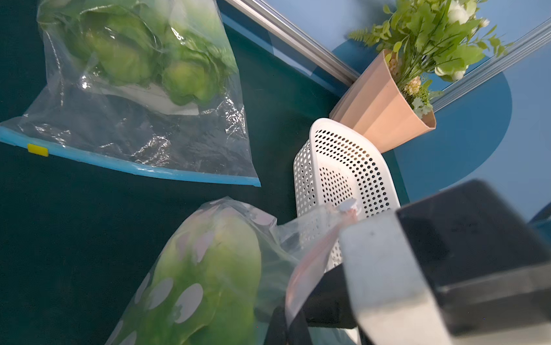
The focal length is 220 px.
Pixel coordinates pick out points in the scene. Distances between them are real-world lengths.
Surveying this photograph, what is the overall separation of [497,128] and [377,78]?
429 millimetres

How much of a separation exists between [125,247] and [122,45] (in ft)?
0.659

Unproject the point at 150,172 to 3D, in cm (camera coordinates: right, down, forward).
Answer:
(-13.5, 0.1, 24.4)

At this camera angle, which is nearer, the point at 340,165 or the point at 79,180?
the point at 79,180

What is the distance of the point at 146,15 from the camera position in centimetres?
25.3

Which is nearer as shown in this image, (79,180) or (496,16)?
(79,180)

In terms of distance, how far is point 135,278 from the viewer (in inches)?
8.96

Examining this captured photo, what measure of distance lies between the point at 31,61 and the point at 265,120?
30.1cm

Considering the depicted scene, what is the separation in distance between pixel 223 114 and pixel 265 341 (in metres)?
0.271

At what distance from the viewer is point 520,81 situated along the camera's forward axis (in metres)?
0.556

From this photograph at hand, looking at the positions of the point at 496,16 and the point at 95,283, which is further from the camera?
the point at 496,16

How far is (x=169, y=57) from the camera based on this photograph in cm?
26.8

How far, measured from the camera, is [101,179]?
247 mm

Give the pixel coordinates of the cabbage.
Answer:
(220,271)

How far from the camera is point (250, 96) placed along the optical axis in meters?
0.435

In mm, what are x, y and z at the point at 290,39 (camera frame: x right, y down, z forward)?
(34, -263, 482)

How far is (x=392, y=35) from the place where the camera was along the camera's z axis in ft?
1.465

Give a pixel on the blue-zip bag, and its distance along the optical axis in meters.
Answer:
(129, 132), 0.244 meters

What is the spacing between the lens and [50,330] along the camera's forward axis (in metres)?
0.184
